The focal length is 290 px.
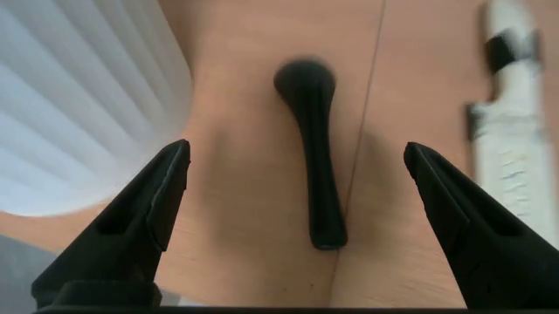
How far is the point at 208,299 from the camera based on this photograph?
0.582 ft

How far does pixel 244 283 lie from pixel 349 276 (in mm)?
66

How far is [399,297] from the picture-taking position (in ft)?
0.563

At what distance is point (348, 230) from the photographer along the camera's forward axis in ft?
0.624

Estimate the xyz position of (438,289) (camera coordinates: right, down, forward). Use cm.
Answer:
(9.8, 8.1, 17.3)

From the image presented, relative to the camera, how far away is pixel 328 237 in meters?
0.175

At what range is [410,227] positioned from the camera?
19.2cm

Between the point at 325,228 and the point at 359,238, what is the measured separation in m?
0.028

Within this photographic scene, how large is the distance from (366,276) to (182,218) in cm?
12.5

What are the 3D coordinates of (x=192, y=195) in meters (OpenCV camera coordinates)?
(-0.060, 0.028, 0.203)

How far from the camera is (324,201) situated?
18.4 cm

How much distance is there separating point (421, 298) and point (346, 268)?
0.047m

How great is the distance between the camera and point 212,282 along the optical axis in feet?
0.585

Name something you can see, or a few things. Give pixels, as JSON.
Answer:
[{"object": "black spoon", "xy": [313, 157]}, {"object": "white-handled knife", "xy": [515, 139]}, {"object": "white ribbed utensil holder", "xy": [78, 104]}]

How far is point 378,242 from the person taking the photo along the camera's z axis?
188mm
